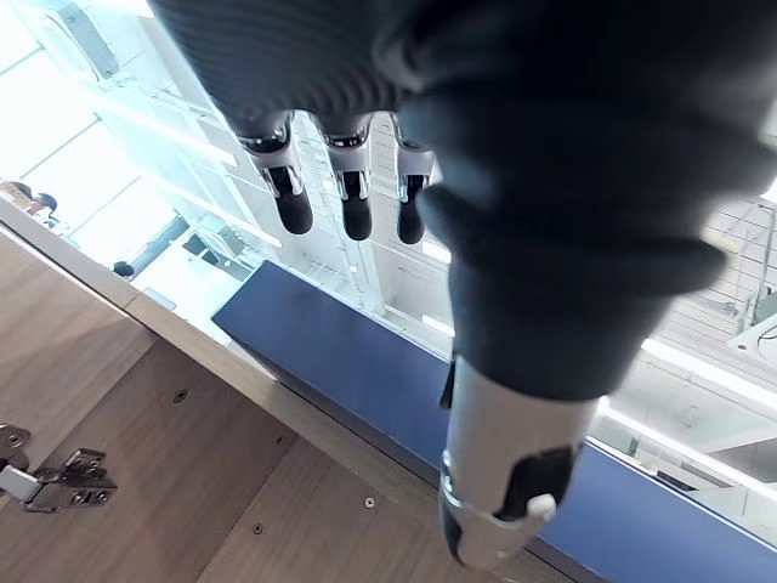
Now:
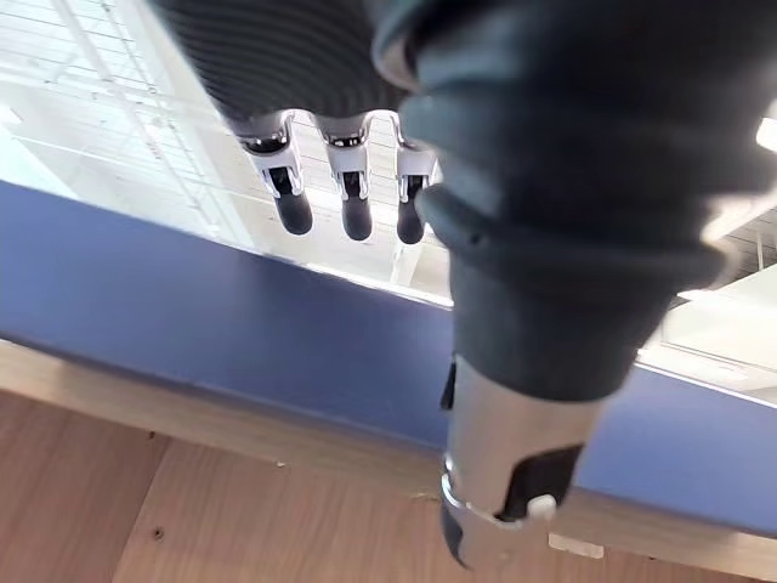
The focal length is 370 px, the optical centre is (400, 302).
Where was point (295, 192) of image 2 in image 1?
on the gripper
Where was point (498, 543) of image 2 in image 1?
on the gripper
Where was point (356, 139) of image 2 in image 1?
on the gripper
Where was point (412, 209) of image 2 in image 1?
on the gripper
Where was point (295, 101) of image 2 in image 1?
on the gripper
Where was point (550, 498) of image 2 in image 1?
on the gripper
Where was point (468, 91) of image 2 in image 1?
on the gripper
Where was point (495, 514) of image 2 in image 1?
on the gripper
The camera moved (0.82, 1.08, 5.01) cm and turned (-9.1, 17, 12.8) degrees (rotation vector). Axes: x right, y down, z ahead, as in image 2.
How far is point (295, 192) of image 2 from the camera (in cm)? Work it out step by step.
In image 1: it moves with the camera, so can't triangulate
Depth ≈ 12.8 cm
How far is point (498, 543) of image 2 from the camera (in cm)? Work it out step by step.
In image 1: it moves with the camera, so can't triangulate
Depth ≈ 8.7 cm
